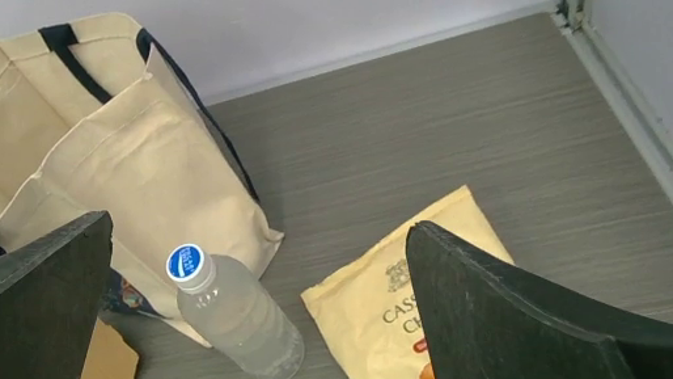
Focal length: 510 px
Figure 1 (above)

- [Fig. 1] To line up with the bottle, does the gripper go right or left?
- Left
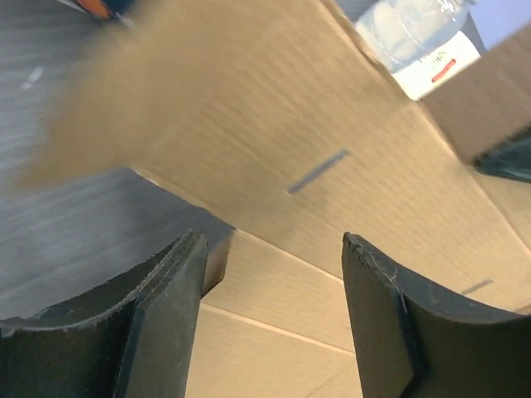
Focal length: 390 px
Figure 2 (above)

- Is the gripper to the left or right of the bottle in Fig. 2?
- Left
